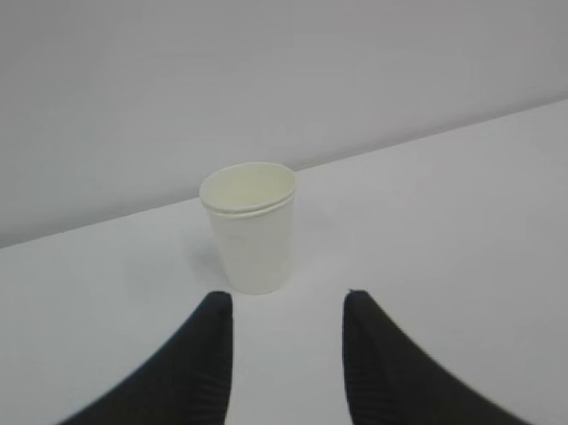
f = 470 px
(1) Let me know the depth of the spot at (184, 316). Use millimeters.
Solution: 357
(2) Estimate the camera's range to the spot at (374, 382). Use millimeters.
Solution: 87
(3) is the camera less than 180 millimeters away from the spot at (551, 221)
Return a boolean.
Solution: False
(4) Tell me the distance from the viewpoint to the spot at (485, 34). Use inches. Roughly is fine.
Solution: 23
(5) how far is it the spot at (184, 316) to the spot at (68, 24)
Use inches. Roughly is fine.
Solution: 10
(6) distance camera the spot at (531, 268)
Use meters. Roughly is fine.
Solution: 0.37
